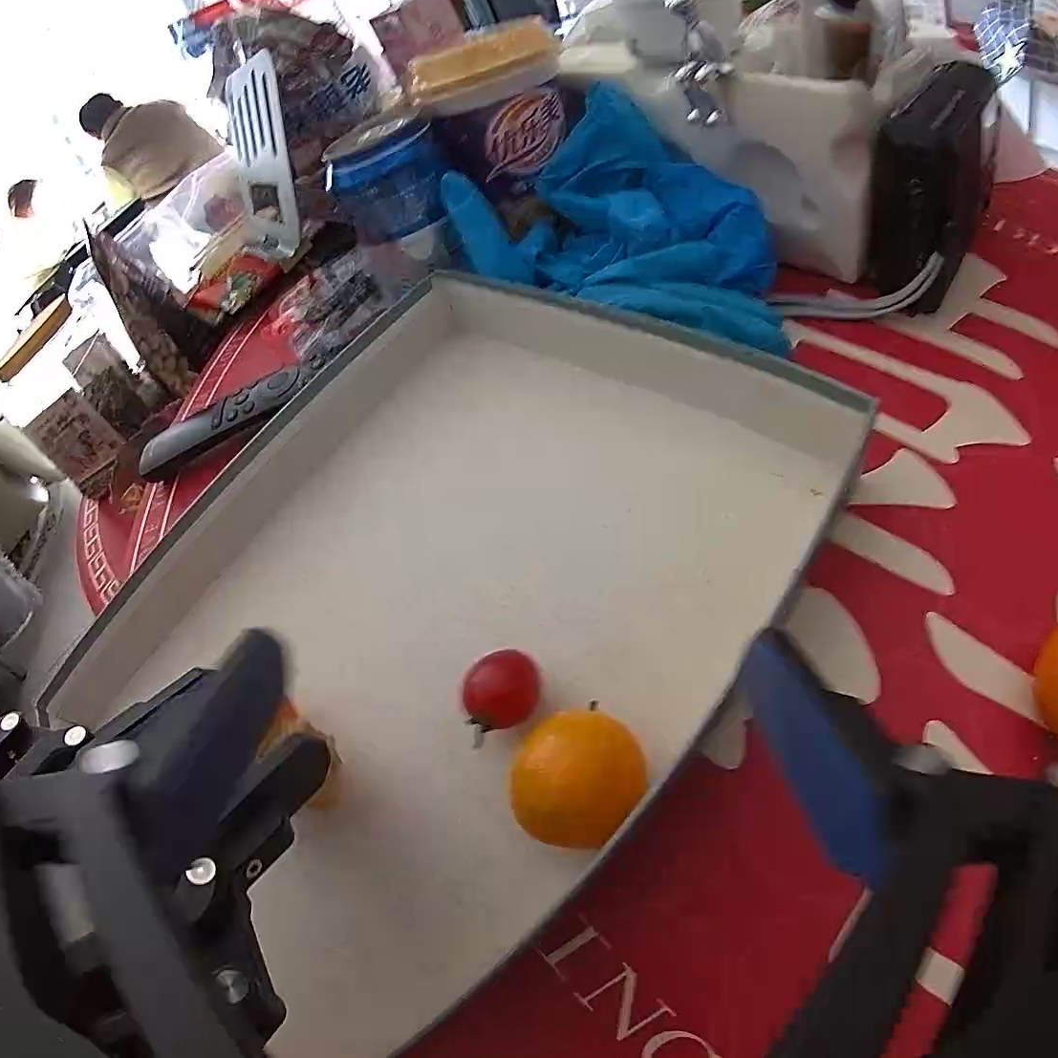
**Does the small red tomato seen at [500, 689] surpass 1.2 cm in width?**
Yes.

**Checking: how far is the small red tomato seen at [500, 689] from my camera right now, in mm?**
154 mm.

